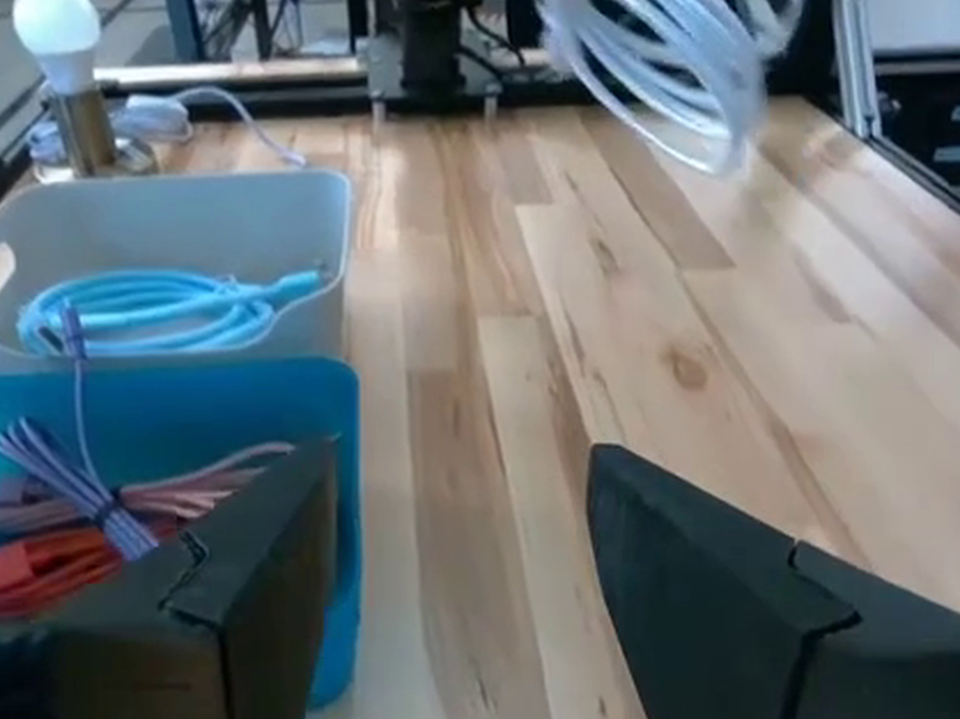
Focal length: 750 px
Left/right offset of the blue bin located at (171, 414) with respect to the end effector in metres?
It comes to 0.115 meters left.
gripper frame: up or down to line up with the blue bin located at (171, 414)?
Go down.
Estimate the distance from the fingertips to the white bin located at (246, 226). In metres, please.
approx 0.383 meters
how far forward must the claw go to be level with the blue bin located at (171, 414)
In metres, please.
Roughly 0.210 meters.
